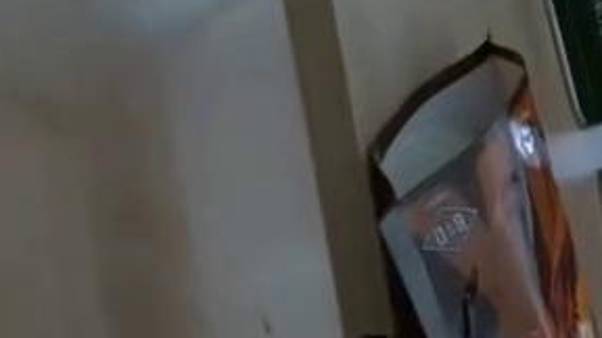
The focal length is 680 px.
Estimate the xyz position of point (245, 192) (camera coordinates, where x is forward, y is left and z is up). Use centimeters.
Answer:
(30.6, 2.4, -1.1)

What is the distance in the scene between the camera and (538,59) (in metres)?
0.208

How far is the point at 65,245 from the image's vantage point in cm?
23.2

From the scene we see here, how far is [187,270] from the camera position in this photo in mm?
269

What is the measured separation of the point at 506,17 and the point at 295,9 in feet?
0.277

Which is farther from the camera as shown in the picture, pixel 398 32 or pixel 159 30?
pixel 159 30

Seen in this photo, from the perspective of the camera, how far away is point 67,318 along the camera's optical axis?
0.224m

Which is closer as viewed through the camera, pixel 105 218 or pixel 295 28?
pixel 295 28

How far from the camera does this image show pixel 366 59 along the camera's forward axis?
0.133 metres

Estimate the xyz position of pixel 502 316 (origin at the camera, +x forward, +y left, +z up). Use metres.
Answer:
(0.127, -0.039, -0.028)

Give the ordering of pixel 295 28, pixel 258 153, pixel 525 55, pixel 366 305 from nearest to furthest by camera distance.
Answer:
pixel 366 305 < pixel 295 28 < pixel 525 55 < pixel 258 153

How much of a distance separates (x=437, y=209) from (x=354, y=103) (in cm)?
2.5

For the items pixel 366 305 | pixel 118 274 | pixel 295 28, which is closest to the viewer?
pixel 366 305

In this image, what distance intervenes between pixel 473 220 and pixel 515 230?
0.015 m

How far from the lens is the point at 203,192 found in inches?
11.31

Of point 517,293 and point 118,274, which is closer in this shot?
point 517,293

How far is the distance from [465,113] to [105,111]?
16.3cm

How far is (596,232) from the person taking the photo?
208 mm

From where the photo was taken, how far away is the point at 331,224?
0.400 feet

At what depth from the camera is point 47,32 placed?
0.828 feet

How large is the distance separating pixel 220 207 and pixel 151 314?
6.0cm

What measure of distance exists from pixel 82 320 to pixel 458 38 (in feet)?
0.499

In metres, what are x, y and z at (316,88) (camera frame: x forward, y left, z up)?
(0.130, -0.003, 0.015)
